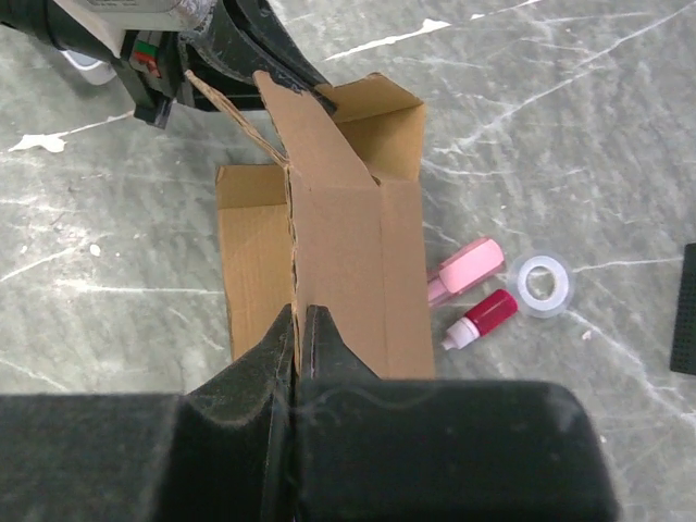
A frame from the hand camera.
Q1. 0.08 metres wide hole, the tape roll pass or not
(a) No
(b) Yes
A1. b

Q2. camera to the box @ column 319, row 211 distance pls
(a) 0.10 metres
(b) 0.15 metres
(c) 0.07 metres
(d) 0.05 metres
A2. b

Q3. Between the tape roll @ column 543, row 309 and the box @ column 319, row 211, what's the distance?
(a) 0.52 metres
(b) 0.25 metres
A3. b

